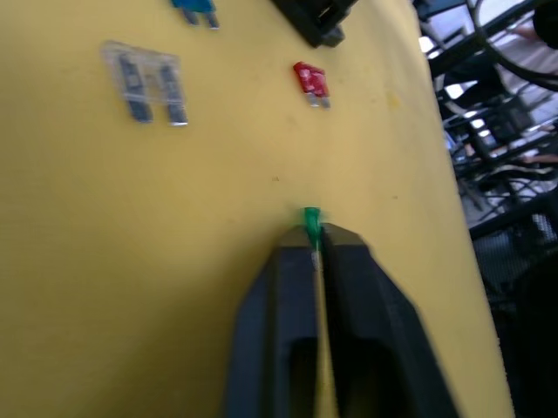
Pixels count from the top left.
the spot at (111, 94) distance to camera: 8.1 cm
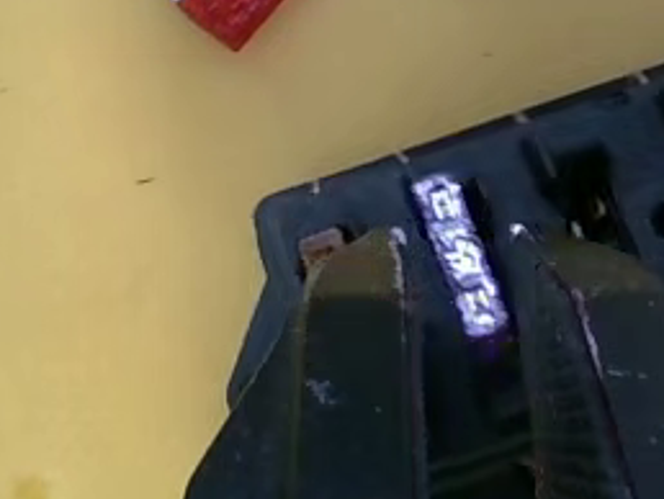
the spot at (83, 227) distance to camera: 14.8 cm
